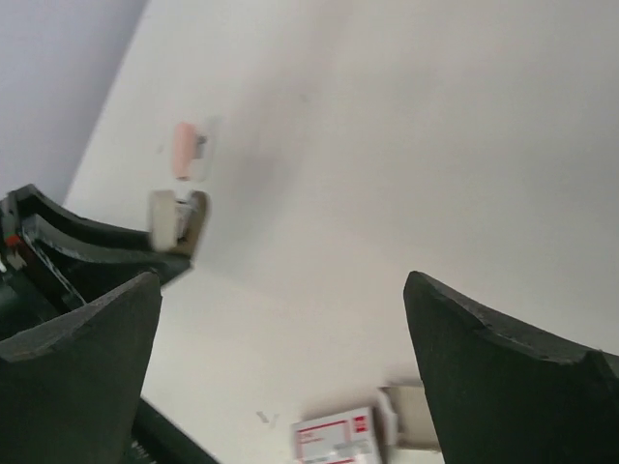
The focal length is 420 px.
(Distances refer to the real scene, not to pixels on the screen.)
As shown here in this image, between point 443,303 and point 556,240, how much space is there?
19.0cm

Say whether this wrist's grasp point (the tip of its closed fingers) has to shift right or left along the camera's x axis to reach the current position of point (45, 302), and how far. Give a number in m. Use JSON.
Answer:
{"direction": "left", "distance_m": 0.154}

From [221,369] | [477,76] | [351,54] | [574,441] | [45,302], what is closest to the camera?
[574,441]

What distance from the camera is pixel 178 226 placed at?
0.31 m

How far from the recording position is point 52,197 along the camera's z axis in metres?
0.72

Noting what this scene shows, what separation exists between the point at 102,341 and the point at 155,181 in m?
0.47

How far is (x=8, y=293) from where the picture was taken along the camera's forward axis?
24.4cm

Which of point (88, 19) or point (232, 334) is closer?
point (232, 334)

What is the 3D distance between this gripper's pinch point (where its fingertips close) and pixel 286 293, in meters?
0.22

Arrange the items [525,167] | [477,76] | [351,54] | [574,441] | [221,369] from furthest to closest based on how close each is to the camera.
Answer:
[351,54], [221,369], [477,76], [525,167], [574,441]

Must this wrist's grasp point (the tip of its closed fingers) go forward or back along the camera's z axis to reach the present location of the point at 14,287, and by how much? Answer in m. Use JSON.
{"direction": "forward", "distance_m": 0.085}

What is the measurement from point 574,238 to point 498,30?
175mm

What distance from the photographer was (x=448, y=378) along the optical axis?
0.367 ft

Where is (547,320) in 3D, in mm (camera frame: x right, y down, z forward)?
(142, 53, 254)

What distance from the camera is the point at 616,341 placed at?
23.4 centimetres

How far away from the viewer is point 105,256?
0.27 meters

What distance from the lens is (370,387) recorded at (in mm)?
301

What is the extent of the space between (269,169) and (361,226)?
0.13 metres

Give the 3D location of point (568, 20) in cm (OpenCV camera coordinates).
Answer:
(18.2, -14.9, 30.1)

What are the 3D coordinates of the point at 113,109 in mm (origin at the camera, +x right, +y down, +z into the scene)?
(-327, -203, 672)

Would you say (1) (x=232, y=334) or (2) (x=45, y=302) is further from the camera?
(1) (x=232, y=334)

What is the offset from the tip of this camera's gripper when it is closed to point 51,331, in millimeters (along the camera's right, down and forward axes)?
(-47, 5, -61)

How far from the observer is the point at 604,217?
0.25m

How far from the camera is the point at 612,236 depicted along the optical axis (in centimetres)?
25.0

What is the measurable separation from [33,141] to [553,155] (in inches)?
29.72

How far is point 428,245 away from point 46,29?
0.72 meters
